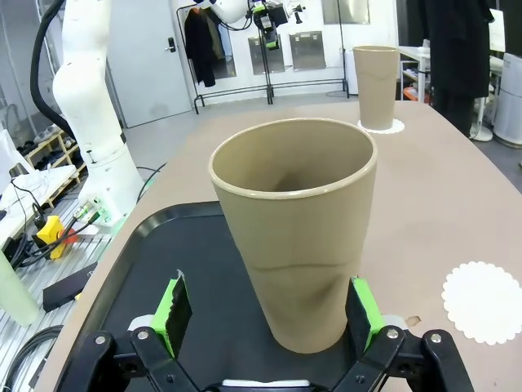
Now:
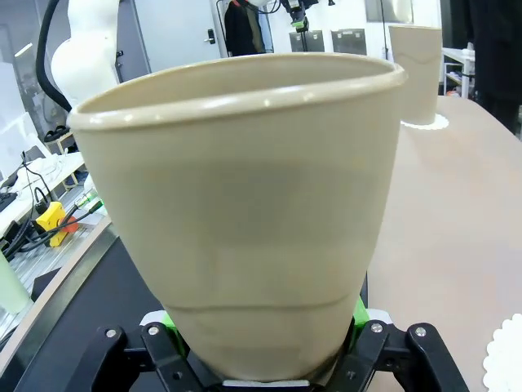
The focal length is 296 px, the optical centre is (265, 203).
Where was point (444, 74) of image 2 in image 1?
[401, 72]
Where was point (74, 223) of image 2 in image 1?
[74, 235]
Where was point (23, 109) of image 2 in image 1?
[1, 126]
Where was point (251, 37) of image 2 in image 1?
[211, 44]
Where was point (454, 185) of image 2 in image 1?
[410, 178]
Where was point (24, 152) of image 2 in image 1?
[11, 169]
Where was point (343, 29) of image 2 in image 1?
[301, 32]
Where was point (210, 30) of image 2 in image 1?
[171, 39]
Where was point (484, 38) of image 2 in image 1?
[439, 39]
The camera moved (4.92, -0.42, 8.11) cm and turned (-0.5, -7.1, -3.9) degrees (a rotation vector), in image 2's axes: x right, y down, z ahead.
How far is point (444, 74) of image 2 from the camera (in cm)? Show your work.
Match in image 1: (401, 72)
Lens distortion: too large to triangulate
Depth by eye ~ 243.9 cm
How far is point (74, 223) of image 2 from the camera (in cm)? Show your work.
Match in image 1: (74, 235)
Lens distortion: too large to triangulate
Depth by eye ~ 56.6 cm
